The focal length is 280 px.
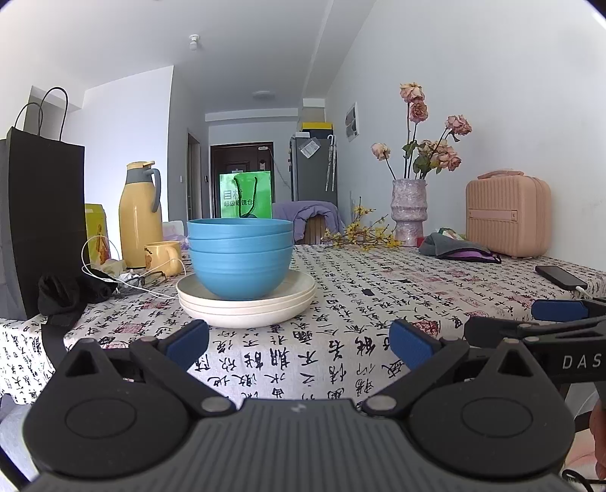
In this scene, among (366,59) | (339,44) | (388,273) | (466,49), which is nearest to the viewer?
(388,273)

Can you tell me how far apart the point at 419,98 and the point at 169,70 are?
124.08 inches

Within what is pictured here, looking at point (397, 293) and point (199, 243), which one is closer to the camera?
point (199, 243)

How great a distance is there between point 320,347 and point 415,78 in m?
1.62

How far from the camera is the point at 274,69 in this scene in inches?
118.16

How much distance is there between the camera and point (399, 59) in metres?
1.42

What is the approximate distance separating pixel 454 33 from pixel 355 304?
1294 mm

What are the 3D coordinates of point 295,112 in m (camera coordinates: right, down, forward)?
(-0.078, -2.485, 4.596)

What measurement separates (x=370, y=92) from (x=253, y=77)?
1954 millimetres

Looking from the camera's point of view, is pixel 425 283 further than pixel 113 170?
No

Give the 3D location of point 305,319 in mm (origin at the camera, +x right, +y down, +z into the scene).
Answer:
(7, 87, 357)

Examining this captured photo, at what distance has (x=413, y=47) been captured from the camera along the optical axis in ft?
4.00

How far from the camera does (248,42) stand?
2.34 meters

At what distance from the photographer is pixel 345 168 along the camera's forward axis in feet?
10.02

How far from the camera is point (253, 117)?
4.59m

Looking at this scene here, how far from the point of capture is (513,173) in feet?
2.03

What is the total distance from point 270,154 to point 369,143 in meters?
3.16

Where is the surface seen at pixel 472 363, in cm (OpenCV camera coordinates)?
(5.8, 3.8, 7.7)

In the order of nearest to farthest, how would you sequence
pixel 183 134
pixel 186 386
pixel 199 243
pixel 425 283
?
pixel 186 386 → pixel 199 243 → pixel 425 283 → pixel 183 134

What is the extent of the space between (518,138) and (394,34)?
128.8 centimetres

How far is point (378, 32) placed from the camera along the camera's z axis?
1.62 metres

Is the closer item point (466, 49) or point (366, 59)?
point (466, 49)

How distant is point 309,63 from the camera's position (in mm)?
2871
